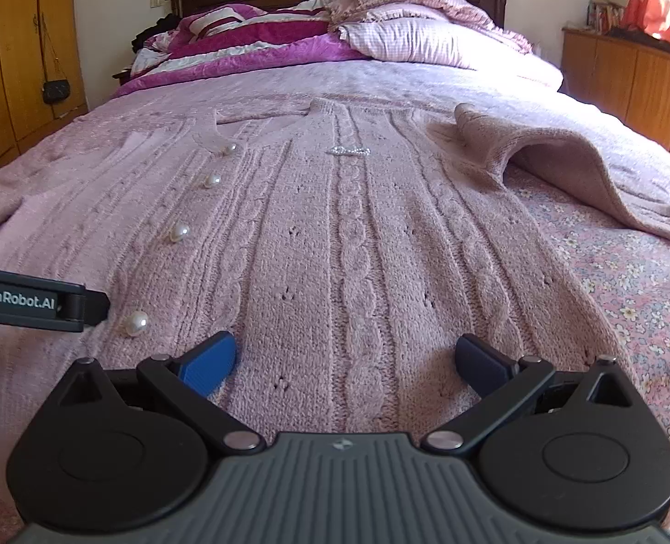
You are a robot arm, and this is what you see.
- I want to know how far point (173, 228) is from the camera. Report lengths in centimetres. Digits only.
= 20
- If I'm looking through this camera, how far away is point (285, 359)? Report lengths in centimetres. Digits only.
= 14
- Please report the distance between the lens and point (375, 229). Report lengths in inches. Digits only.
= 8
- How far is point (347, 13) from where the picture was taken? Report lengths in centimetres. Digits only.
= 112
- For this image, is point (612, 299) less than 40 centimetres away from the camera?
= yes
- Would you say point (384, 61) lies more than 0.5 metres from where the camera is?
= yes
